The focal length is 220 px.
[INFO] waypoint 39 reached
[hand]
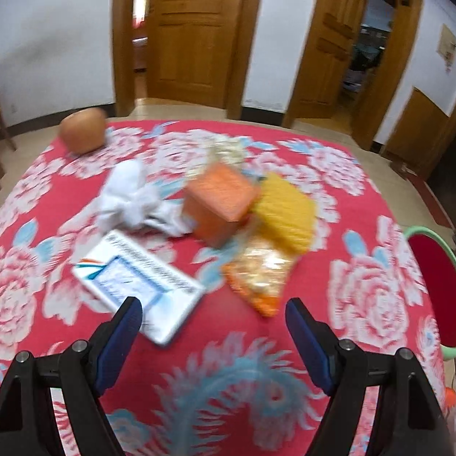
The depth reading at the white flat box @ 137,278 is 0.144 metres.
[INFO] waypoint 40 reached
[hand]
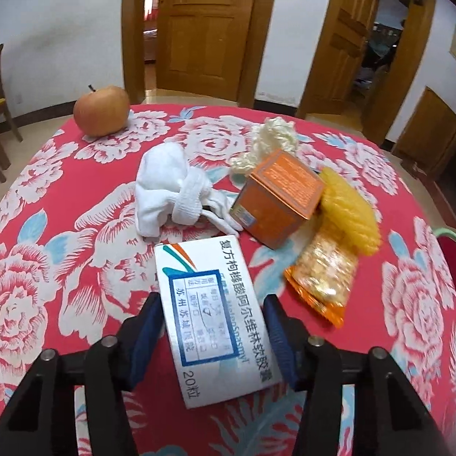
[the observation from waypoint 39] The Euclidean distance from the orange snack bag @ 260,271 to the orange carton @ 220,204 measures 0.057 metres.
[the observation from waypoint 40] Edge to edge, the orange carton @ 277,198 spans 0.044 metres.
